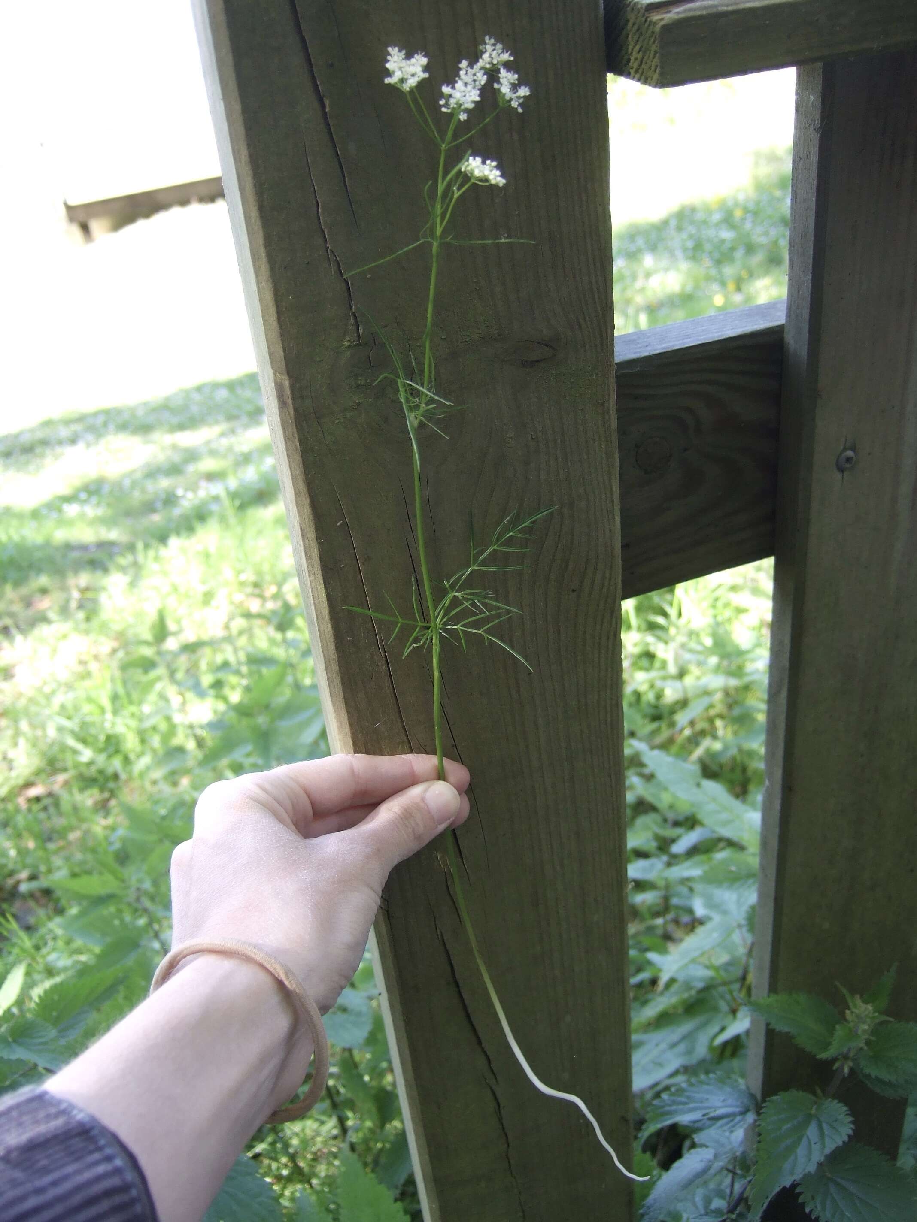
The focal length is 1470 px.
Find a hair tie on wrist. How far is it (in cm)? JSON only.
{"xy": [293, 993], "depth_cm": 49.6}
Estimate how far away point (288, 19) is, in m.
0.458
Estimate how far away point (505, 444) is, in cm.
52.5
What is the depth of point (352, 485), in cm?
51.6
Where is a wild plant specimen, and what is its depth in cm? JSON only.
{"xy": [426, 406], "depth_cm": 50.5}
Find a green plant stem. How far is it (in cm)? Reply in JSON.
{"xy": [437, 637], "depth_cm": 52.6}
